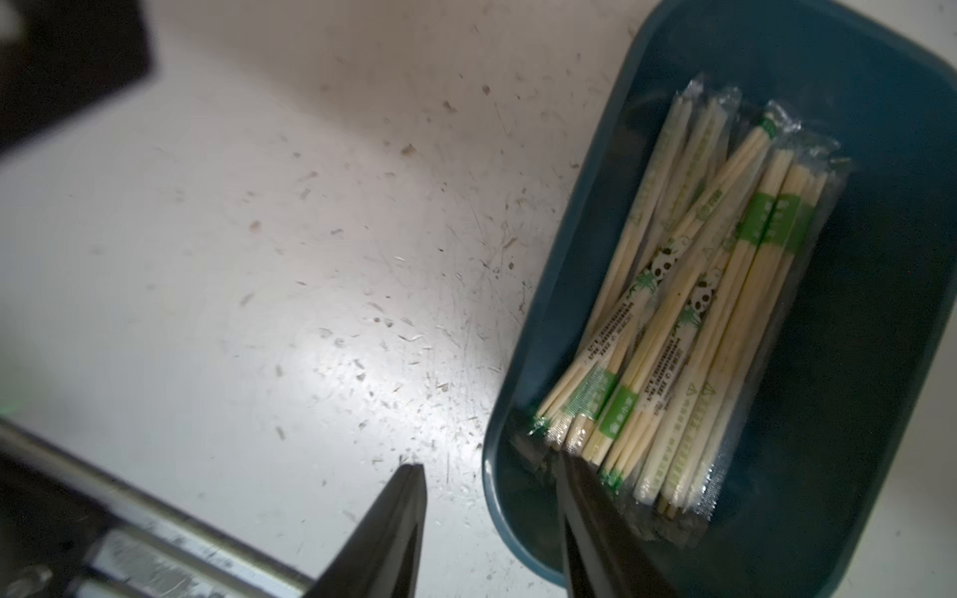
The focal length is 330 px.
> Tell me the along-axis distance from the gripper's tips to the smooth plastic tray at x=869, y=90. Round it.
11 centimeters.
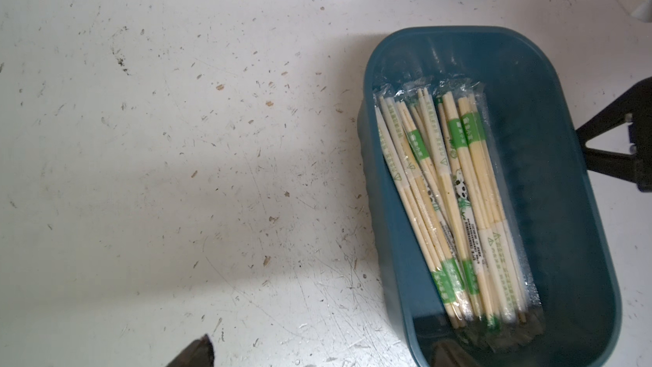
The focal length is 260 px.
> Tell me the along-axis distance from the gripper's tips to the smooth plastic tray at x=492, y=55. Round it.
20 centimeters.
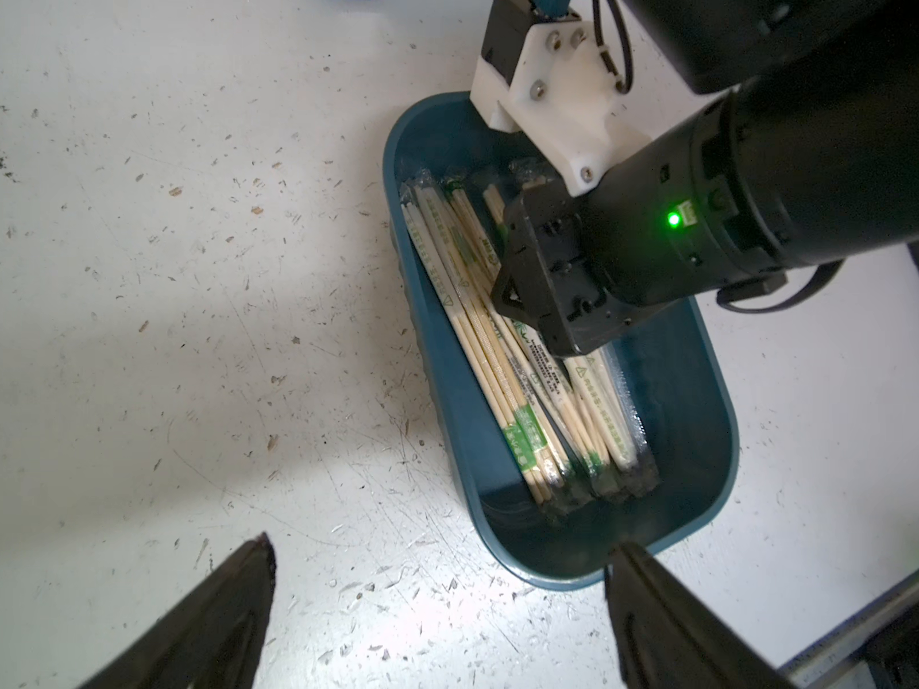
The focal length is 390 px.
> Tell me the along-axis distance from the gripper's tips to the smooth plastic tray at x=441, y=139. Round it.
20 centimeters.
